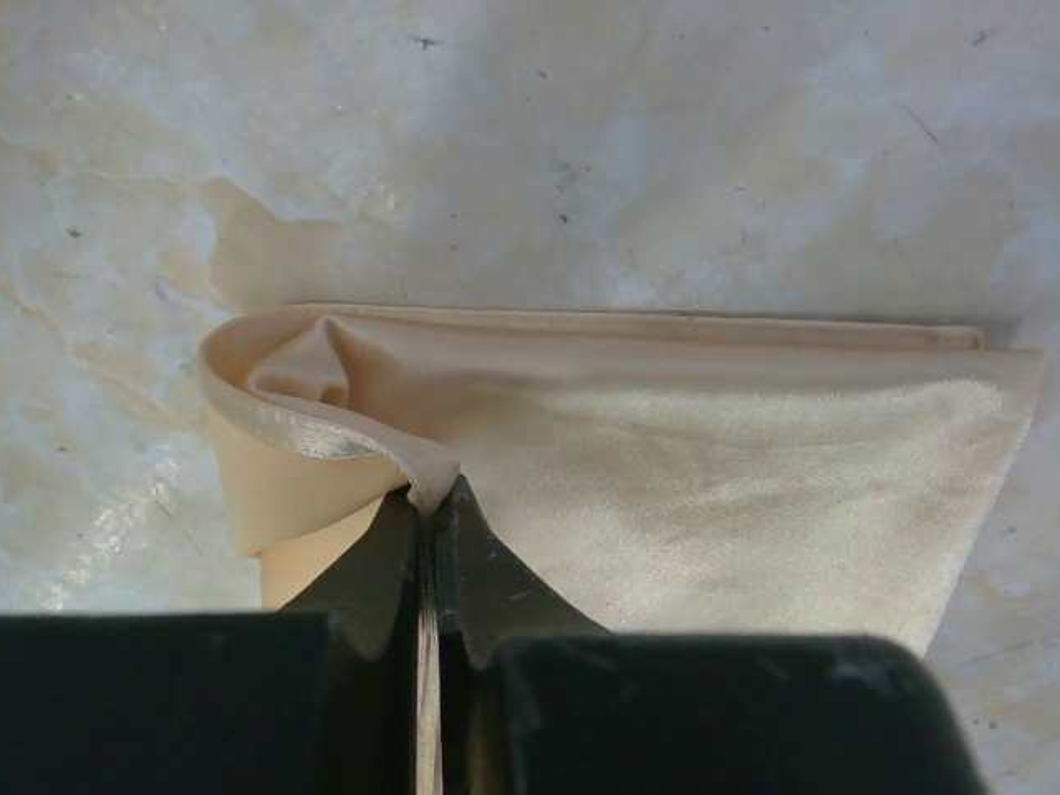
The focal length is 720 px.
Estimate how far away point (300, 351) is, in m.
0.16
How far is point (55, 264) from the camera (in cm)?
16.7
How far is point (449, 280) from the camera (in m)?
0.16
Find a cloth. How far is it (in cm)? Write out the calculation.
Position in the image: (734, 472)
Opposite edges: (220, 461), (996, 491)
Span in pixels = √((996 − 220)² + (491 − 461)²) = 777 px
Actual span ≈ 18.7 cm
Depth = focal length × actual span ÷ span in pixels = 720 × 18.7 ÷ 777 = 17.3 cm
